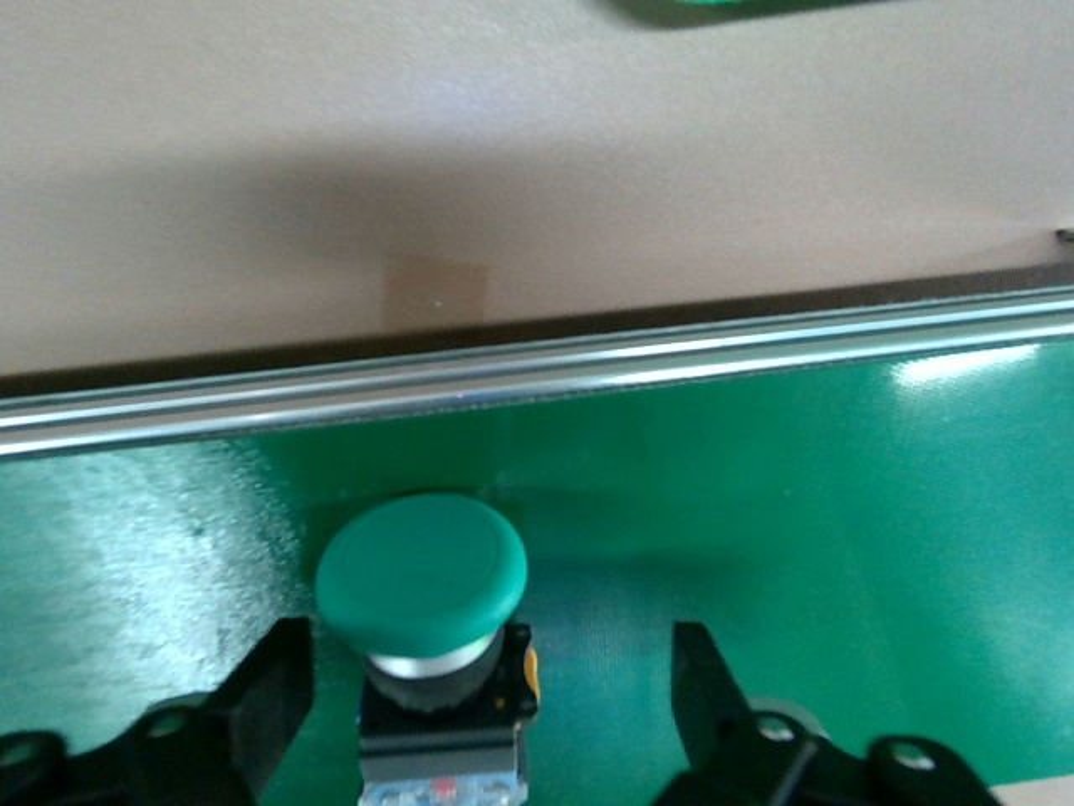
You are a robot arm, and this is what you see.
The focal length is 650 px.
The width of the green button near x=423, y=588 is 4.2 cm.
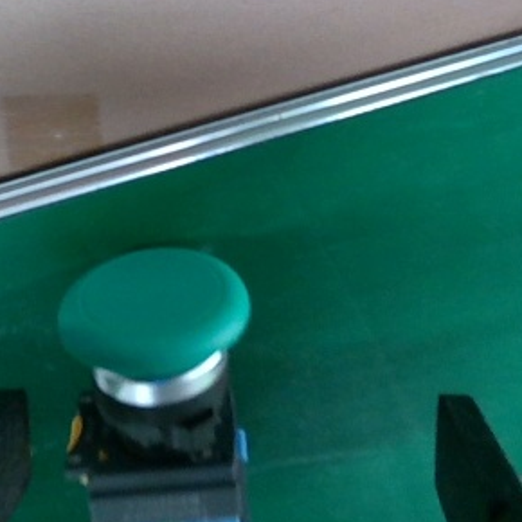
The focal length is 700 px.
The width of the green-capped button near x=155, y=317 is 3.9 cm.
